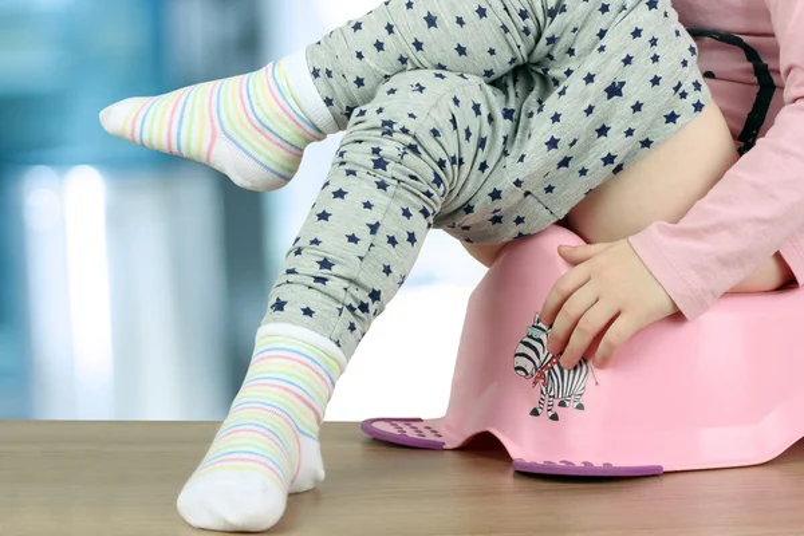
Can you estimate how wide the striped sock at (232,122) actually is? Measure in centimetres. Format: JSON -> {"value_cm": 6.4}
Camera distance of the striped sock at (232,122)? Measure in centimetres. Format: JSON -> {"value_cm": 104.4}
